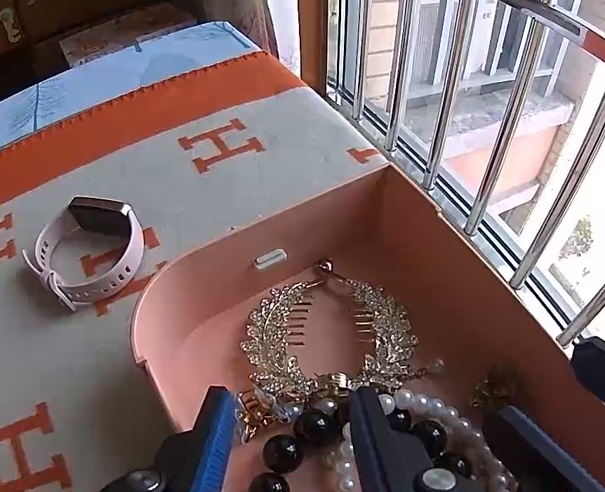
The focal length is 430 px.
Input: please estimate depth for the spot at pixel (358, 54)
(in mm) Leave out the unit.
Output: 789
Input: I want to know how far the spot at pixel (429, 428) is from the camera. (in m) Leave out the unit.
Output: 0.146
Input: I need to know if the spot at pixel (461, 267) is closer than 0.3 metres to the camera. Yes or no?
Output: yes
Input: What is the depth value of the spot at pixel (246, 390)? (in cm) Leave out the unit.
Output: 17.0
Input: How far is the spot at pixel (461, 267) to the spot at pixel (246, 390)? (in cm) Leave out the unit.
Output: 10.3
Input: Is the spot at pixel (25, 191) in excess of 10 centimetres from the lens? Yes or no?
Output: yes
